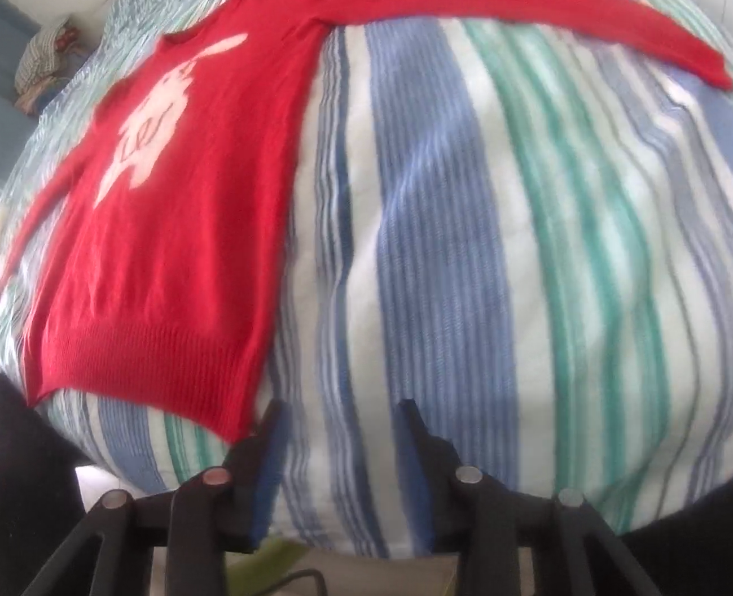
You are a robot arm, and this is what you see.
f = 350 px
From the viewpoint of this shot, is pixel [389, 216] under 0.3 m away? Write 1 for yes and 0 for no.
1
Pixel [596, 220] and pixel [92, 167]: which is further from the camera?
In terms of distance to the camera, between pixel [596, 220] and pixel [92, 167] the larger belongs to pixel [92, 167].
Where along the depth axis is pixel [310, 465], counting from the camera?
The scene depth at pixel [310, 465] is 0.138 m.
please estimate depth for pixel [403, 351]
The scene depth at pixel [403, 351] is 0.134 m.
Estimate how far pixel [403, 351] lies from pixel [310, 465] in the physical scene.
The segment joining pixel [310, 465] and pixel [403, 351] has a length of 0.065 m.
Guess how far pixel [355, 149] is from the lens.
Seen from the camera, pixel [355, 149] lies at a depth of 0.163 m.
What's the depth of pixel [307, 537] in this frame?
Pixel [307, 537] lies at roughly 0.142 m from the camera.
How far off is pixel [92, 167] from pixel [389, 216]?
As the crow flies, pixel [389, 216] to pixel [92, 167] is 0.377 m.
